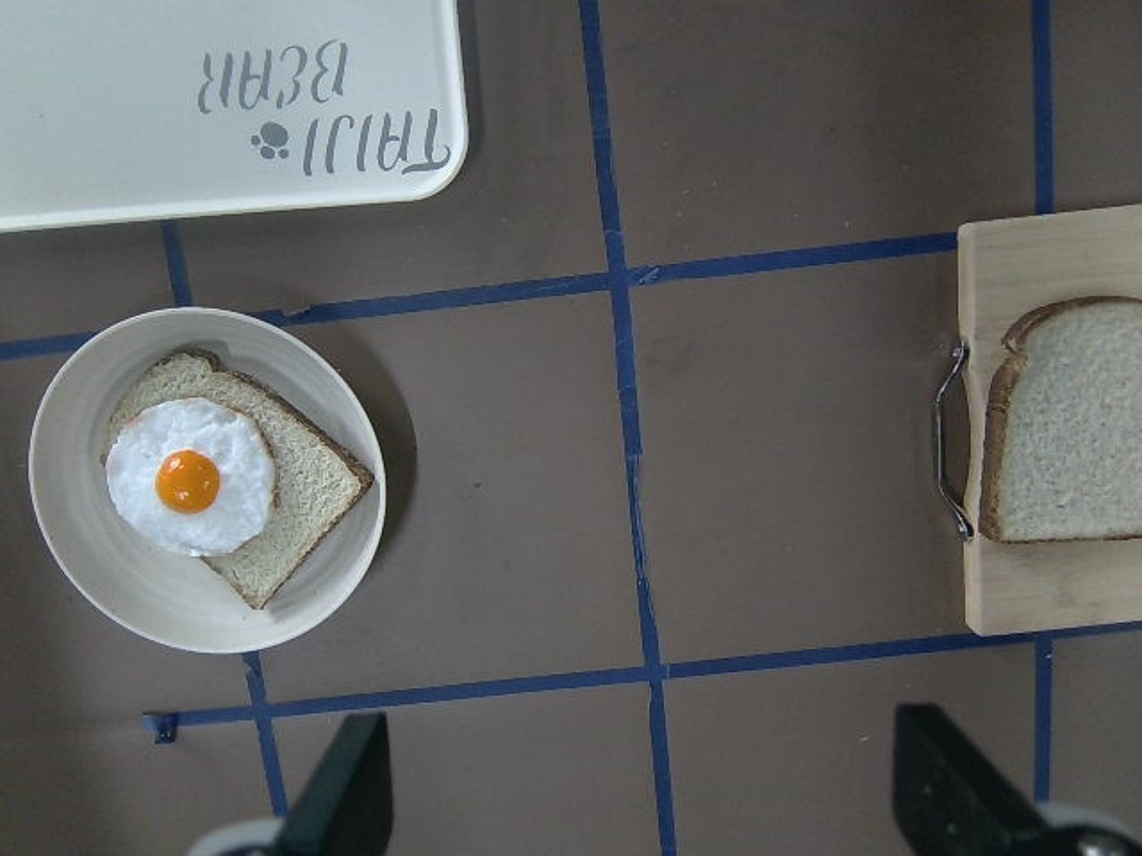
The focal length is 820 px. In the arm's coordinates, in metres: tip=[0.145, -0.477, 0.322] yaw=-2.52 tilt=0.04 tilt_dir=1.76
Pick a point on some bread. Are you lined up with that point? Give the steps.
Bread: pixel (1064, 400)
Spot straight below the gripper: (606, 456)
Offset right in the picture ~ 0.250 m
Offset up in the picture ~ 0.031 m
Picture right, in the arm's axes = (cos(yaw), sin(yaw)) = (cos(-2.52), sin(-2.52)) = (-0.813, -0.582)
Picture up, in the arm's axes = (-sin(yaw), cos(yaw)) = (0.582, -0.813)
Move = offset right * picture right + offset up * picture up = 0.250 * (-0.813, -0.582) + 0.031 * (0.582, -0.813) = (-0.185, -0.171) m
Target = tip + move = (0.145, -0.477) + (-0.185, -0.171) = (-0.040, -0.648) m
Length of the move = sqrt((-0.185)**2 + (-0.171)**2) = 0.252 m
Lined up (within 0.02 m)? 0.252 >= 0.02, so no
